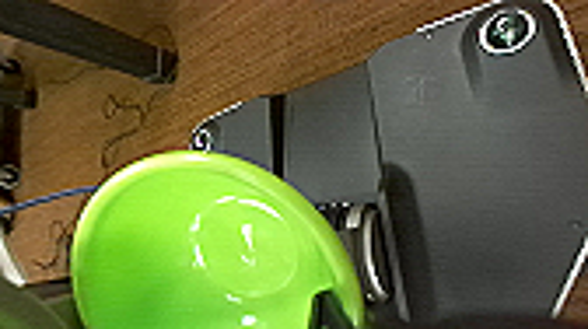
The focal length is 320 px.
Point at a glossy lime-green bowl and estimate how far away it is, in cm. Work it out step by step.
Pixel: (208, 250)
Edge pixels: (75, 239), (337, 239)
Span in the image = 337 - 75 = 262 px
Physical span ≈ 11.8 cm
Distance = focal length · physical span / span in the image = 320 · 11.8 / 262 = 14.4 cm
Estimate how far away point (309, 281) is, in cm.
14.3
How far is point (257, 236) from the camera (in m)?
0.15
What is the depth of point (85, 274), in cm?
14.6
